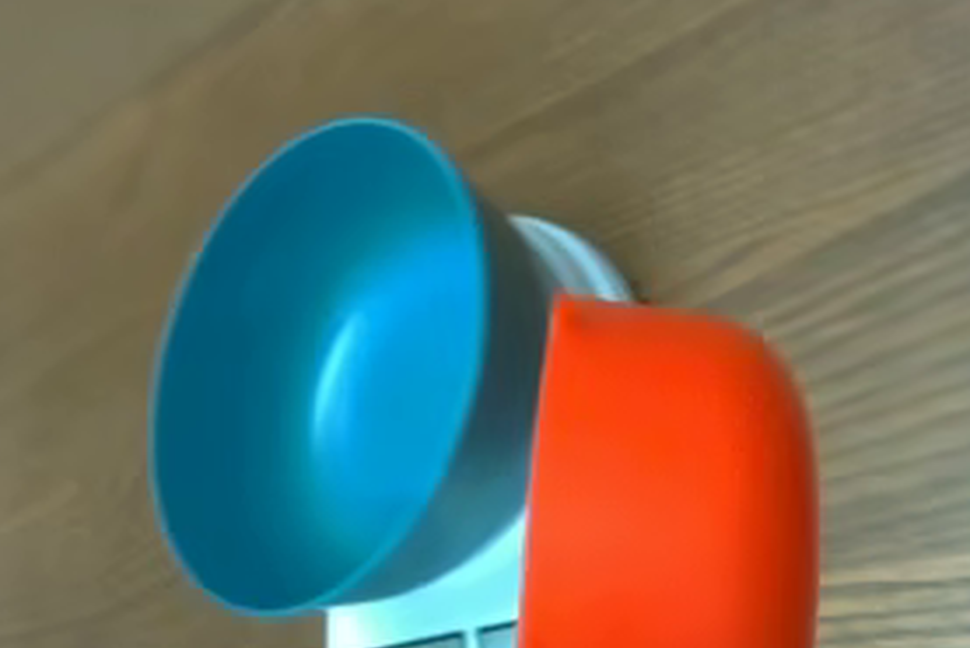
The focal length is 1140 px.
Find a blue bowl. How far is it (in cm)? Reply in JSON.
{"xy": [355, 331], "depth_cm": 44.8}
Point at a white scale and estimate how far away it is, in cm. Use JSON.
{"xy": [418, 642], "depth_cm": 42.2}
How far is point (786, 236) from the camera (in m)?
0.39
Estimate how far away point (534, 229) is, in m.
0.42
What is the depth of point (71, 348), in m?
0.69
